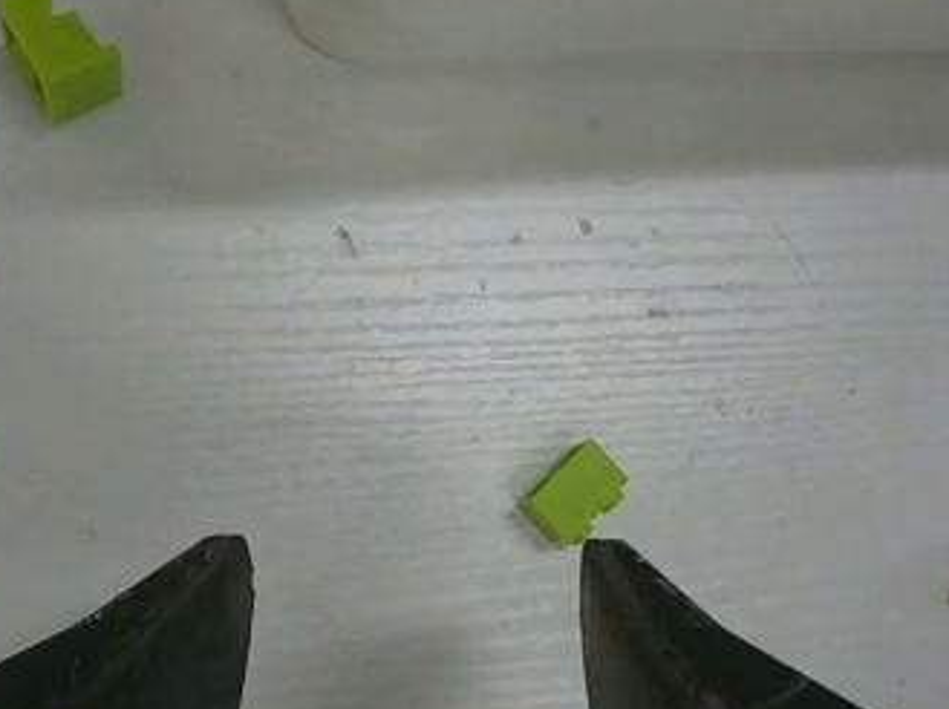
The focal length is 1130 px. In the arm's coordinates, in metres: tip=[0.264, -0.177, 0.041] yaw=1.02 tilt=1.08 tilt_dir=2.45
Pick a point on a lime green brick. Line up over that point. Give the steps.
Lime green brick: pixel (578, 488)
Where the gripper would land: (382, 578)
Offset right in the image ≈ 0.032 m
Offset up in the image ≈ 0.015 m
Image right, in the arm's axes = (cos(yaw), sin(yaw)) = (cos(1.02), sin(1.02)) = (0.523, 0.852)
Image up, in the arm's axes = (-sin(yaw), cos(yaw)) = (-0.852, 0.523)
Move = offset right * image right + offset up * image up = 0.032 * (0.523, 0.852) + 0.015 * (-0.852, 0.523) = (0.004, 0.035) m
New position = tip + move = (0.264, -0.177) + (0.004, 0.035) = (0.268, -0.142) m
Length of the move = sqrt(0.004^2 + 0.035^2) = 0.035 m
Lined up already (within 0.02 m)? 0.035 >= 0.02, so no
